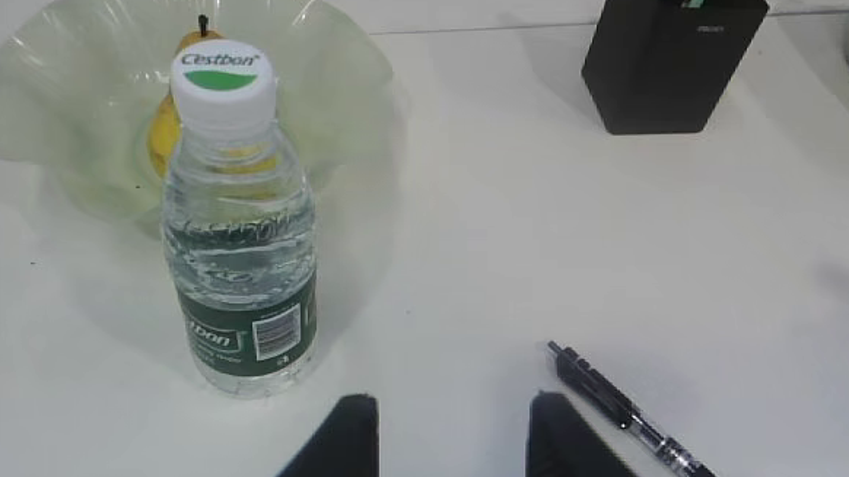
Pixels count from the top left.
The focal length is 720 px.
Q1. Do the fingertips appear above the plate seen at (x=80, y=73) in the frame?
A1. No.

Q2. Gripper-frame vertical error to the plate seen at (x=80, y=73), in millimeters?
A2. Approximately 20 millimeters up.

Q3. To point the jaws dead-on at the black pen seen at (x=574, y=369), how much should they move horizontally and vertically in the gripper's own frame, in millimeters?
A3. To center the black pen seen at (x=574, y=369) on the tool axis, the gripper moves 66 millimeters to the right and 115 millimeters down.

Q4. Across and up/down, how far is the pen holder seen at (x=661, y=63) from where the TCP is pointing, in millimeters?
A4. About 136 millimeters to the right and 23 millimeters up.

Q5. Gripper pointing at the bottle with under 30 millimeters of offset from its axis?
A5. no

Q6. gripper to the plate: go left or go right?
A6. Pretty sure it's left.

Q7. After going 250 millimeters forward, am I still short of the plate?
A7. yes

